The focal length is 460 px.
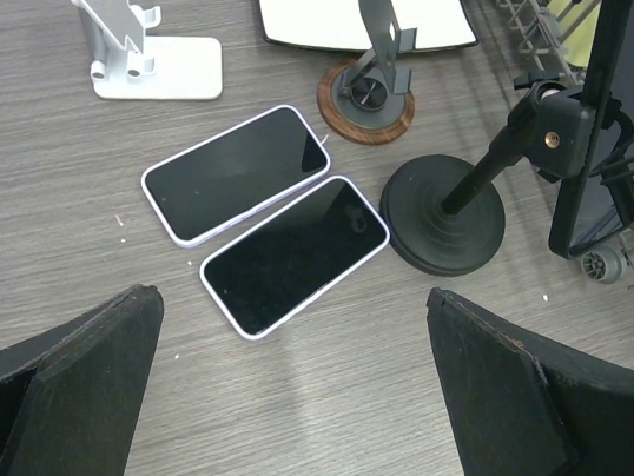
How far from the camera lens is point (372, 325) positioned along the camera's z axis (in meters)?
0.373

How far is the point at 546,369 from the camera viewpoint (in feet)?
0.270

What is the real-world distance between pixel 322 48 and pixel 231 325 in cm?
26.6

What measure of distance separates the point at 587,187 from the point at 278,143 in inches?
9.61

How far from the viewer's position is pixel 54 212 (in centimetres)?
35.9

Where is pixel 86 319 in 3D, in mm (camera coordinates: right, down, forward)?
(-55, 20, 108)

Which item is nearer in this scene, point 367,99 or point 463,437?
point 463,437

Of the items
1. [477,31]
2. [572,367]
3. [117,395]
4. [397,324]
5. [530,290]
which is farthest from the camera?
[477,31]

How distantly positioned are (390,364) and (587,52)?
1.090 feet

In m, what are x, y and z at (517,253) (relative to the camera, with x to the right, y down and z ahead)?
(0.179, 0.014, 0.416)

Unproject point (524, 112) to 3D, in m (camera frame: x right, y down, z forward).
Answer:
(0.107, -0.065, 0.240)

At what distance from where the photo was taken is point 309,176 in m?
0.394

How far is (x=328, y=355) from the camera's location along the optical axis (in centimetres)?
35.9

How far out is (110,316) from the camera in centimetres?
11.2

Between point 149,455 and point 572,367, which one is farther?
point 149,455

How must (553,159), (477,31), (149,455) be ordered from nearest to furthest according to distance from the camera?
1. (553,159)
2. (149,455)
3. (477,31)

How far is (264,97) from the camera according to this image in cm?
42.5

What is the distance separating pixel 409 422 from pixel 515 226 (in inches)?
7.87

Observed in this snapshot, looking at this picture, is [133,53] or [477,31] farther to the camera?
[477,31]

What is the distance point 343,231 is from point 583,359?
0.977 ft

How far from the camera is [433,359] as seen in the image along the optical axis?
0.372 m

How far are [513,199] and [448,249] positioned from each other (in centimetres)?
9.4

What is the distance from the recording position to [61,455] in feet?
0.282
